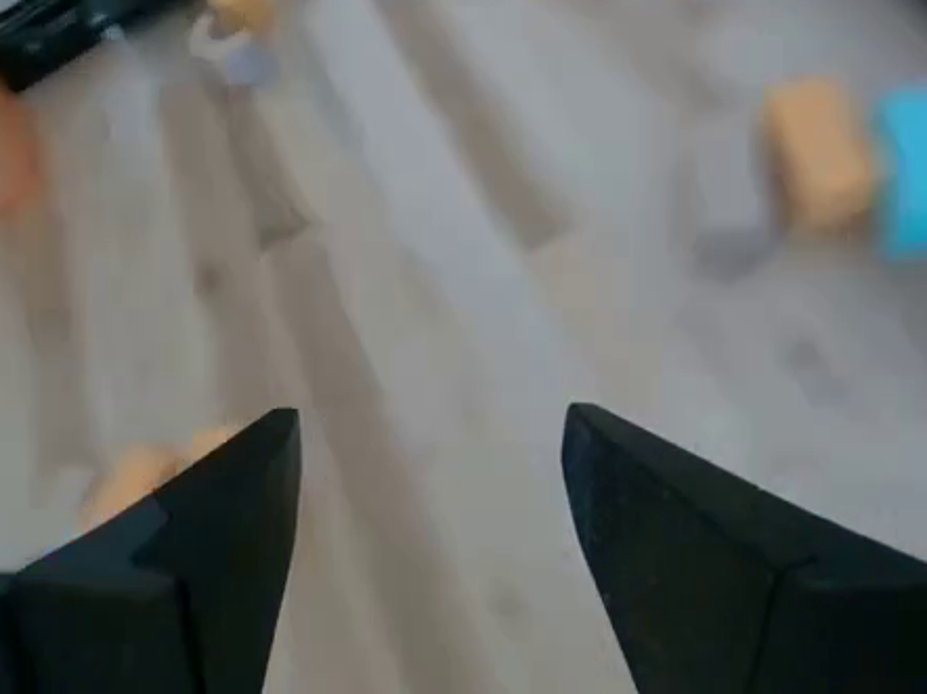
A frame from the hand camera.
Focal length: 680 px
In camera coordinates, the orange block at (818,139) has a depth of 11 inches.
